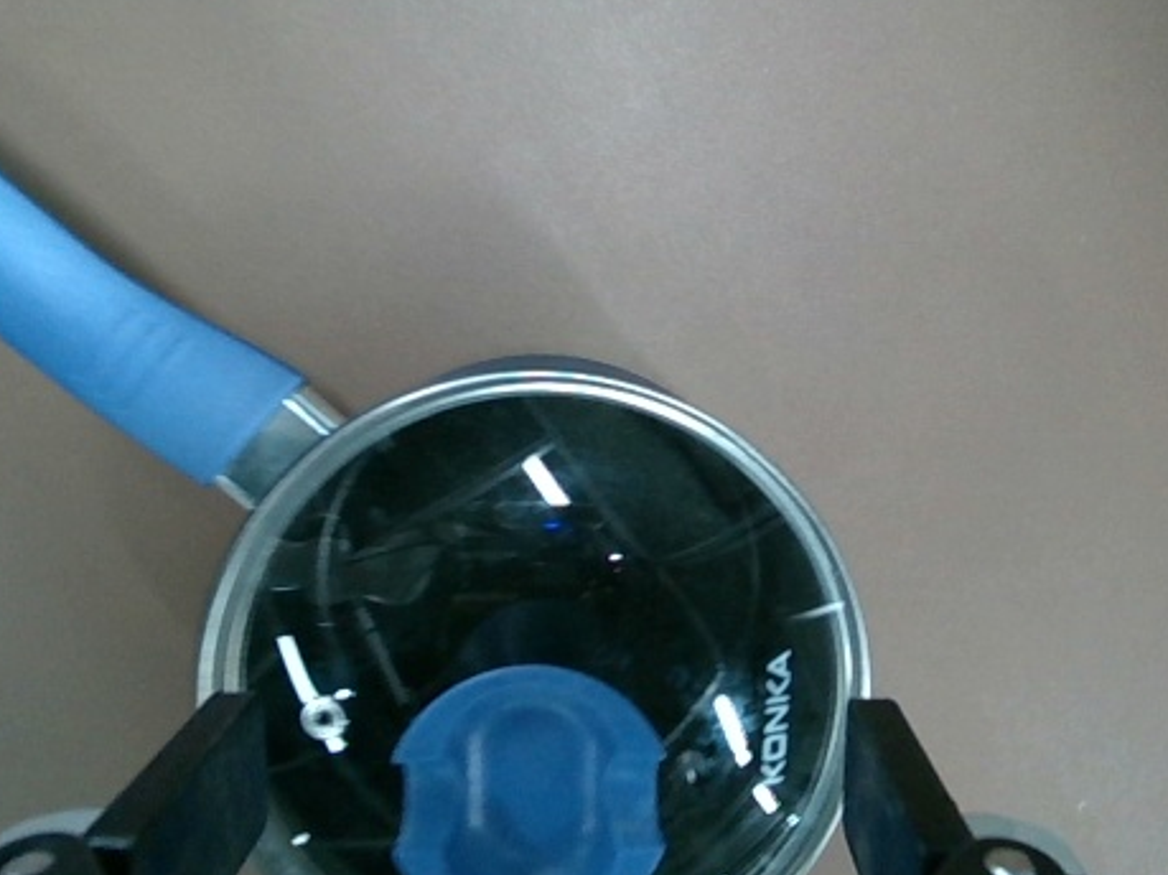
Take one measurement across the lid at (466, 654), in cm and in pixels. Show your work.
Physical size ≈ 17.0 cm
Edge pixels: (204, 654), (861, 654)
Size in the image = 861 − 204 = 657 px
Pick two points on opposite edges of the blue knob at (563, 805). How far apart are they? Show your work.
Physical size ≈ 5.3 cm
Edge pixels: (405, 805), (655, 805)
Size in the image = 655 − 405 = 250 px
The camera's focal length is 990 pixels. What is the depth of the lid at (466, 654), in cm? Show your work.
Distance = focal length × physical size ÷ size in the image = 990 × 17.0 ÷ 657 = 25.6 cm
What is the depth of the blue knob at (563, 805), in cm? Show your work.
Distance = focal length × physical size ÷ size in the image = 990 × 5.3 ÷ 250 = 21.0 cm
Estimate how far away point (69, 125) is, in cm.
31.5
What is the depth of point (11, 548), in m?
0.33
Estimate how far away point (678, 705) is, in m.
0.28
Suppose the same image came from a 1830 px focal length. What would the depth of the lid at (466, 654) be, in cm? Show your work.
Distance = focal length × physical size ÷ size in the image = 1830 × 17.0 ÷ 657 = 47.4 cm
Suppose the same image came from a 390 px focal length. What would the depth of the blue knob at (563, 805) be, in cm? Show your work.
Distance = focal length × physical size ÷ size in the image = 390 × 5.3 ÷ 250 = 8.3 cm
